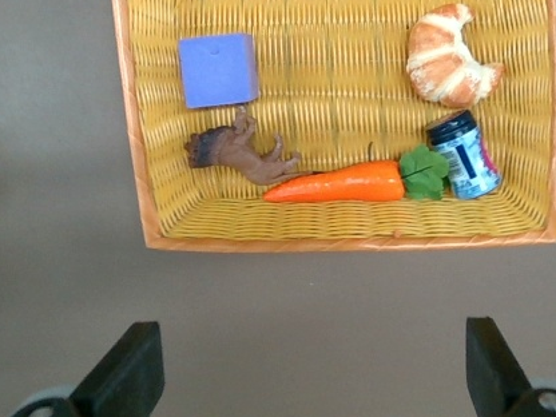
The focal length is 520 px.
Prompt: From this camera angle, which side of the purple cube at pixel [218, 63] should you avoid searching to find the croissant: right or left?
Response: left

Prompt: Which side of the croissant is the midpoint between the croissant and the purple cube at pixel [218, 63], left or right?
Response: left

Prompt: If you wanted to hide one of these under the other, which would go underneath, the basket at pixel [330, 2] or the purple cube at pixel [218, 63]?
Response: the purple cube

Prompt: Claim one says the basket at pixel [330, 2] is the smaller object; claim two says the purple cube at pixel [218, 63] is the smaller object. Which is right, claim one or claim two?
Response: claim two

